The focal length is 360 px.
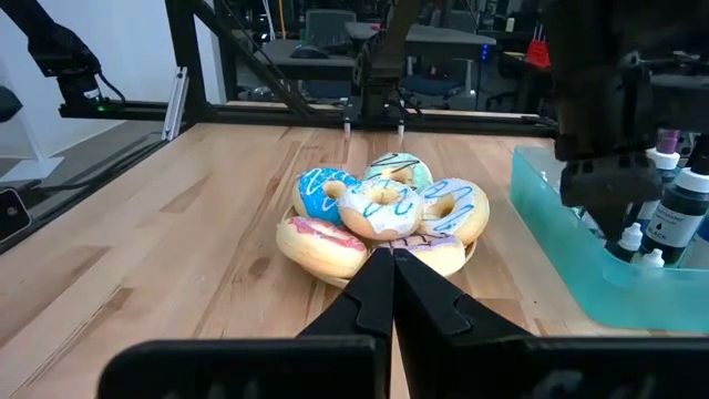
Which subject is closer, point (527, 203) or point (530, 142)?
point (527, 203)

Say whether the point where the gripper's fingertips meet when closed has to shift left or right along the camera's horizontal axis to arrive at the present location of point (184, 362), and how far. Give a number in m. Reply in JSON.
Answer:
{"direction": "left", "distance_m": 0.028}

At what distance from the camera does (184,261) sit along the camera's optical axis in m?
0.339

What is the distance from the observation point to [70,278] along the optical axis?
0.310 metres

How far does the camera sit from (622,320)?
0.908ft

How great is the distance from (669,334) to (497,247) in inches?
5.82

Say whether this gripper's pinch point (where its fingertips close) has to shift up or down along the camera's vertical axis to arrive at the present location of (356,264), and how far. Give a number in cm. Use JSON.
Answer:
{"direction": "down", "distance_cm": 3.3}

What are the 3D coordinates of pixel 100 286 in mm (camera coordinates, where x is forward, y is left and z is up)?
(302, 219, -73)

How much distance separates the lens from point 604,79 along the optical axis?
239 millimetres

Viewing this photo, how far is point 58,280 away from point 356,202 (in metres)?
0.268

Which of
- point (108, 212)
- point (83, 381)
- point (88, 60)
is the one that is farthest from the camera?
point (88, 60)

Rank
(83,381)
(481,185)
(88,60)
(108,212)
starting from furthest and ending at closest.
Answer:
(88,60) > (481,185) > (108,212) > (83,381)

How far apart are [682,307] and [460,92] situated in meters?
3.217

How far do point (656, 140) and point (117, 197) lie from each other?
21.64 inches

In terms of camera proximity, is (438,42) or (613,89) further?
(438,42)

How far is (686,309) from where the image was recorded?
263mm

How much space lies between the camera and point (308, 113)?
75.3 centimetres

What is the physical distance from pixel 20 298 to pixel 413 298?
1.177ft

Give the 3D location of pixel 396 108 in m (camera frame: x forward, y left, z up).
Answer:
(0.736, -0.076, 0.188)

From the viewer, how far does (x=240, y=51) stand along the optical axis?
0.705 metres

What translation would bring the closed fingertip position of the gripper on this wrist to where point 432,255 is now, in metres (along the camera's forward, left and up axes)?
(0.176, -0.048, -0.025)

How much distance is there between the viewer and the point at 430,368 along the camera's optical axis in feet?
0.221

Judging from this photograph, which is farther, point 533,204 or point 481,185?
point 481,185

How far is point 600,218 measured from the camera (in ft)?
0.947

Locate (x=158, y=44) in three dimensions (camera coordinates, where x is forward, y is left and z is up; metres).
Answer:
(2.656, 1.490, 1.154)

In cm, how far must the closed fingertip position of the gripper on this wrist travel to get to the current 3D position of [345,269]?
18.2

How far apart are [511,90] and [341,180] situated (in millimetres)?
3385
